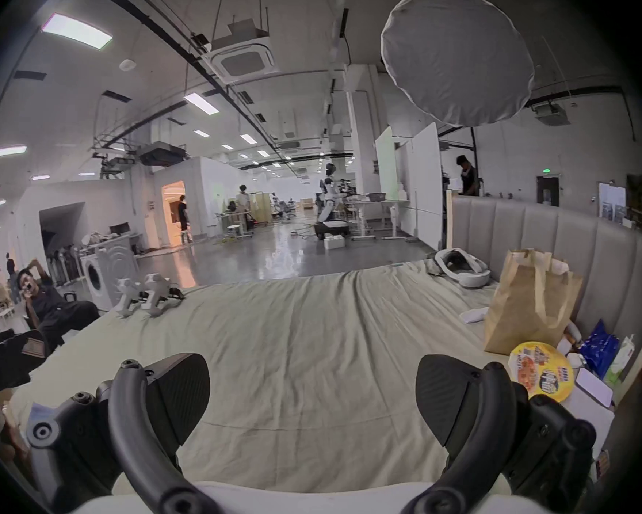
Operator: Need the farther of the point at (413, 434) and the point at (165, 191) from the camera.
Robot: the point at (165, 191)
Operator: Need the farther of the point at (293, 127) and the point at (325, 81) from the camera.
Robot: the point at (293, 127)
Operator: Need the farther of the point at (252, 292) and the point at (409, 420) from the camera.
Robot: the point at (252, 292)
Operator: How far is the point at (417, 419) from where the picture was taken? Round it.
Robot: 27 centimetres
